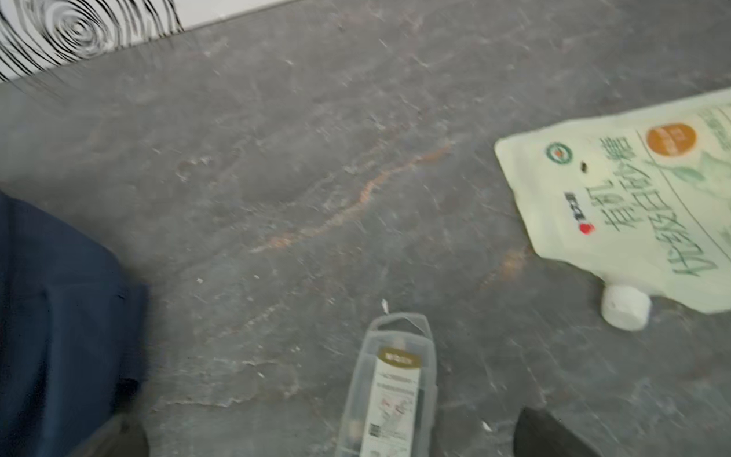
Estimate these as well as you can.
What's the length of the vector from the point at (235, 288) to the point at (189, 234), in millimetres? Write numbers in words. seventy millimetres
For my depth test, please say which of the point at (96, 389) and the point at (58, 50) is the farther object. the point at (58, 50)
Which is nearer in depth, the point at (189, 234) or the point at (362, 312)? the point at (362, 312)
Can you see whether the point at (235, 288) or the point at (477, 0) is farther from the camera? the point at (477, 0)
What depth would a depth sensor at the camera report for the point at (441, 406), in millimetres? Write numbers in words. two hundred twenty-seven millimetres
What's the length of the vector from the point at (362, 312) to the point at (441, 406), in millimetres? Write numbers in words. sixty-nine millimetres
